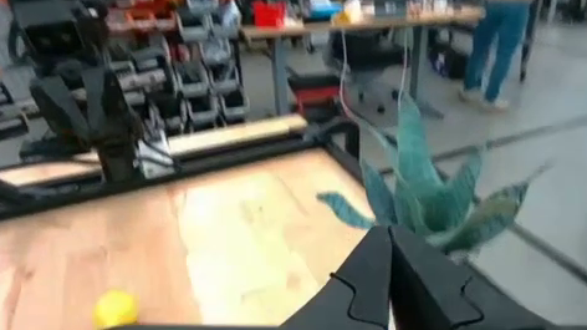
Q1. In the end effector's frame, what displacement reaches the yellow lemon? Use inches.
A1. 9.9 left, 8.8 down and 9.6 forward

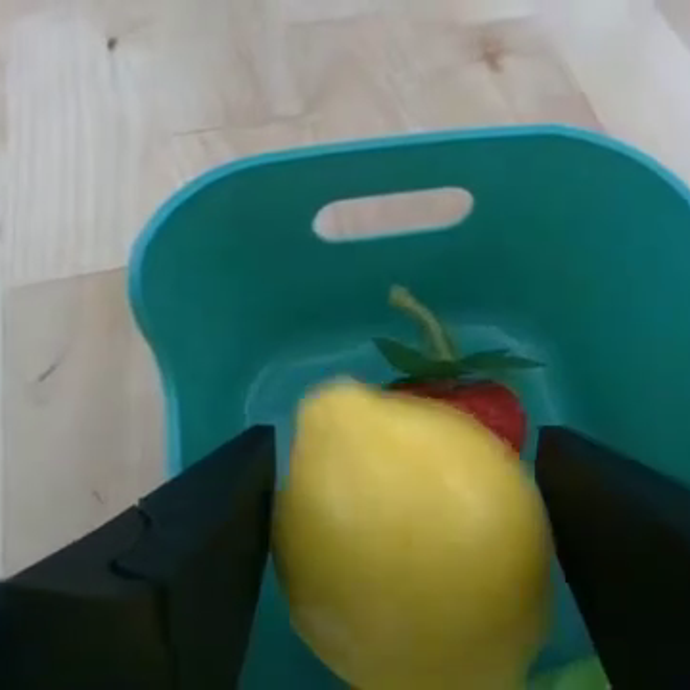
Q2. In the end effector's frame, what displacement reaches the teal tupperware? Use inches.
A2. 1.6 right, 1.0 up and 1.5 forward

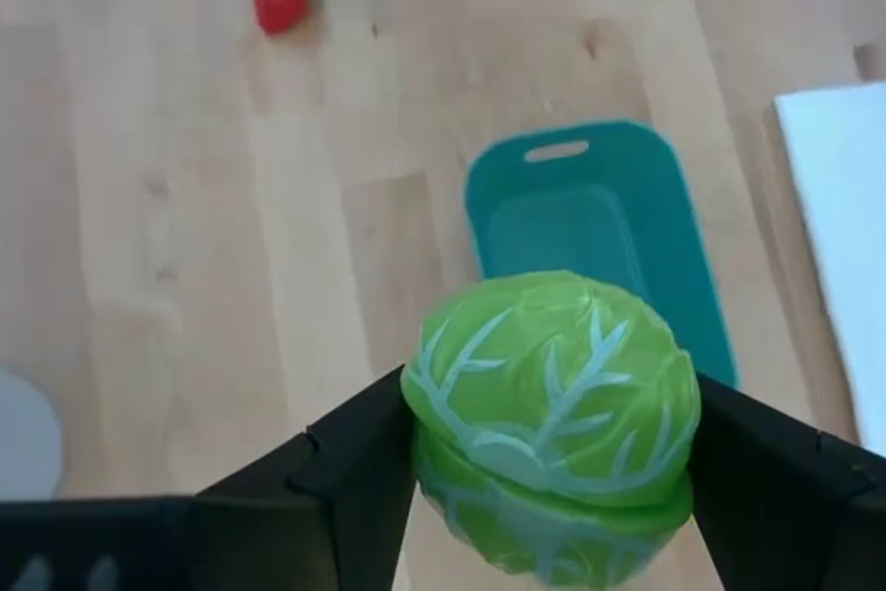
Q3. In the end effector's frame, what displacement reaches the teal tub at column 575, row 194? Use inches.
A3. 1.2 right, 0.4 up and 8.2 forward

